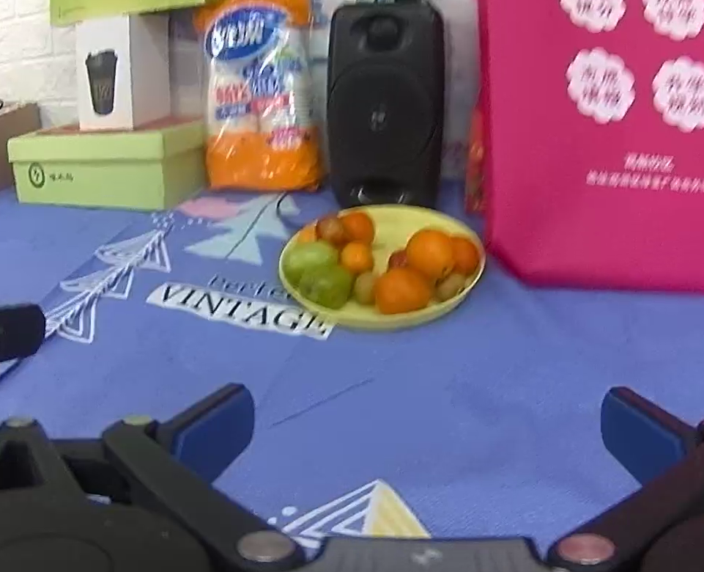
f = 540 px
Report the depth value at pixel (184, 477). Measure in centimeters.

About 7.3 cm

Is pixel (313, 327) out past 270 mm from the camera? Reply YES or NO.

YES

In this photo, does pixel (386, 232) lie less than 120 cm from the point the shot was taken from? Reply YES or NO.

YES

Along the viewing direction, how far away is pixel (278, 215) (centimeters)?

About 60.5 cm

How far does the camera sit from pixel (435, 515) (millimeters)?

About 275 mm

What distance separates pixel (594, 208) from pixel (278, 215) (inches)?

About 13.3 in

